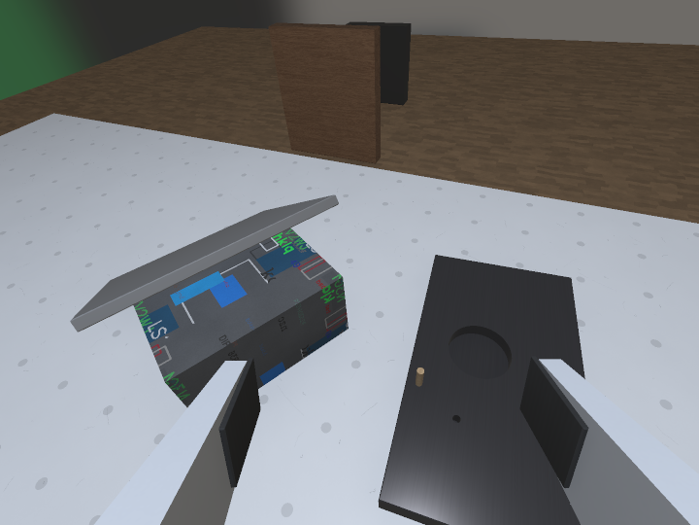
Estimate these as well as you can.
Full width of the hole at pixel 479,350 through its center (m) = 0.04
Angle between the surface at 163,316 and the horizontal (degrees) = 0
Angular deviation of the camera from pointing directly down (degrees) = 46
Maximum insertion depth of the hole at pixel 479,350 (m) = 0.01
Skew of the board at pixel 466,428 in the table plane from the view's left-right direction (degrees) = 72
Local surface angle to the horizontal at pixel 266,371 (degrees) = 90
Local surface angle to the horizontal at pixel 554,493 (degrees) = 0
